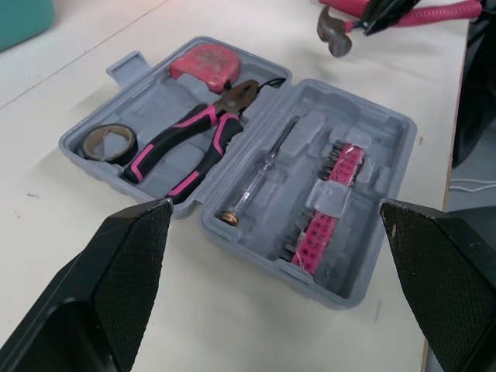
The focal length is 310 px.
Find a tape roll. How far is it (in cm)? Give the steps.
Position in the image: (94, 150)
Endpoints: (84, 138), (137, 148)
Size in pixels = √((137 - 84)² + (148 - 138)²) = 54 px
Actual size ≈ 4.4 cm
Depth = focal length × actual size / size in pixels = 310 × 4.4 / 54 = 25.3 cm
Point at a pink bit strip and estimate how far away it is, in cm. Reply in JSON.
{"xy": [319, 232], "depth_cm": 21.3}
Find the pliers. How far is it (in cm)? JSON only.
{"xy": [222, 114], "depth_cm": 27.6}
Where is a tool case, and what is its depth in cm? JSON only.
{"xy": [152, 100], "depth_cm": 28.5}
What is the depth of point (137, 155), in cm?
23.7
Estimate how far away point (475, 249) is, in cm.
6.5
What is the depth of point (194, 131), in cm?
26.3
